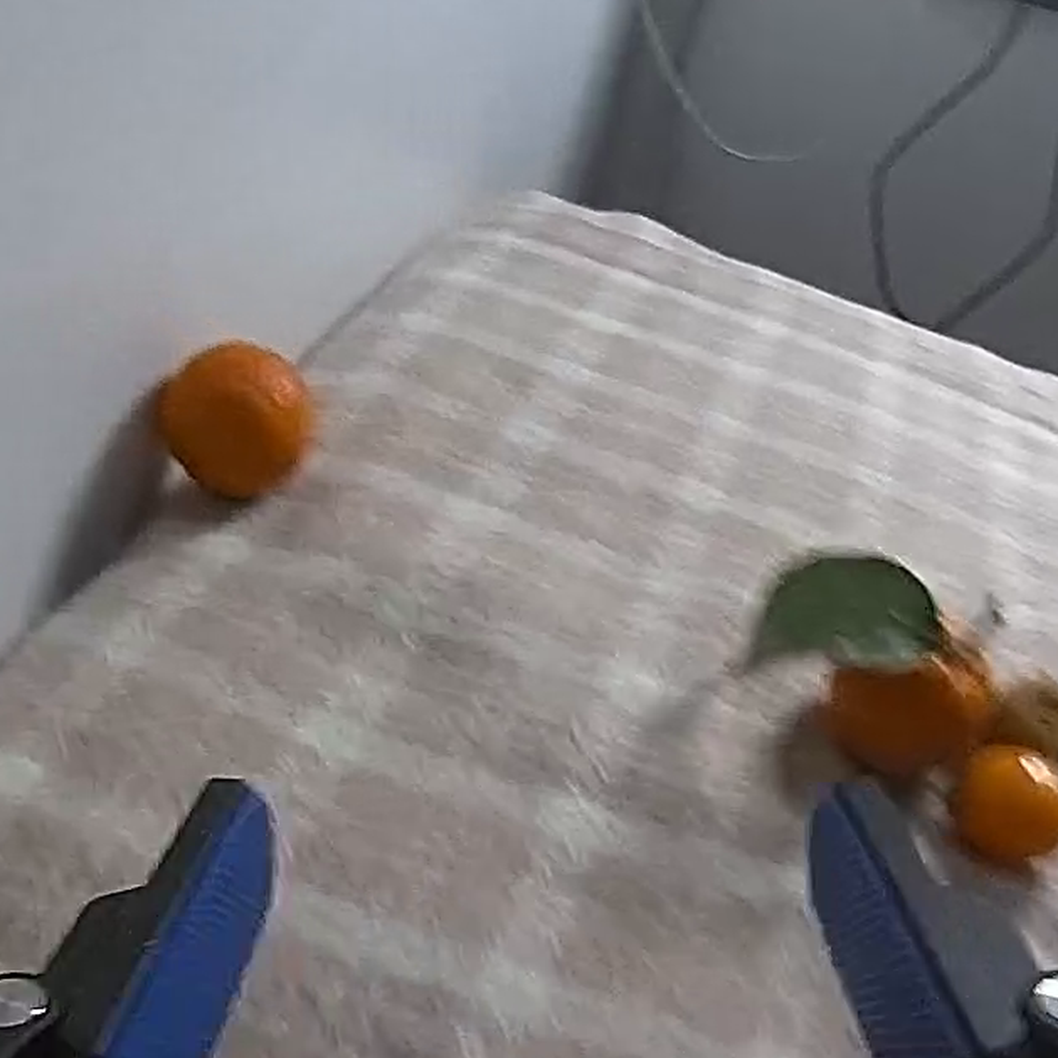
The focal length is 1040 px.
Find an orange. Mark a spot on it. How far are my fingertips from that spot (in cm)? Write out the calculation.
Where the fingertips would meet: pixel (540, 796), depth ≈ 13.1 cm
Orange: pixel (239, 416), depth ≈ 23.8 cm
Forward = object depth - fingertip depth = 23.8 - 13.1 = 10.7 cm
Right of the fingertips ≈ -7.2 cm
Down from the fingertips ≈ -6.1 cm
Straight-line distance = √(forward² + right² + down²) = √(10.7² + (-7.2)² + (-6.1)²) = 14.3 cm
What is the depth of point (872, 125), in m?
0.598
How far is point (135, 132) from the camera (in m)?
0.193
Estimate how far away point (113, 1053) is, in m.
0.070
